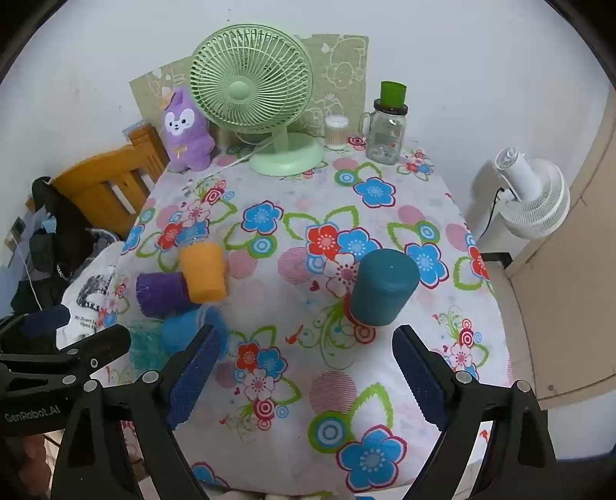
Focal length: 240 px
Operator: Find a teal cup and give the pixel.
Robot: (385, 287)
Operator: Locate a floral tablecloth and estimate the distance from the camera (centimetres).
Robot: (385, 215), 39.9cm
